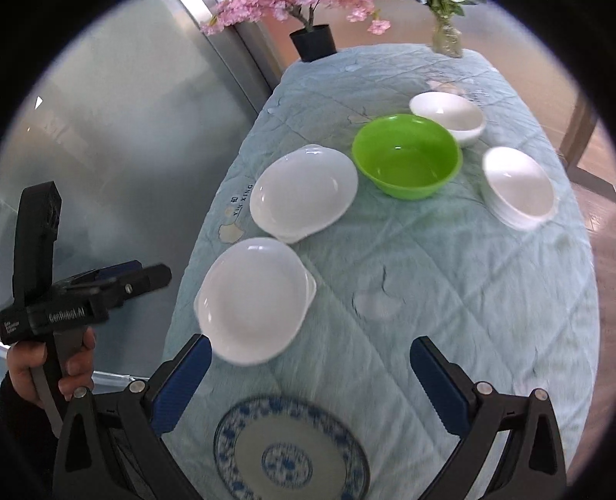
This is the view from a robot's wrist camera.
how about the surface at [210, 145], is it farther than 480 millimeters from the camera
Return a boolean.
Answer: True
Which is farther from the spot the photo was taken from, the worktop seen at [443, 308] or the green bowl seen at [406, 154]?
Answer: The green bowl.
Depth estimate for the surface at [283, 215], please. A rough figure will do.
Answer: 31 centimeters.
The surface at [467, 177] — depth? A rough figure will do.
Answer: 24 centimeters.
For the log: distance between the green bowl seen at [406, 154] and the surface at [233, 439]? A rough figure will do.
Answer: 41 centimeters.
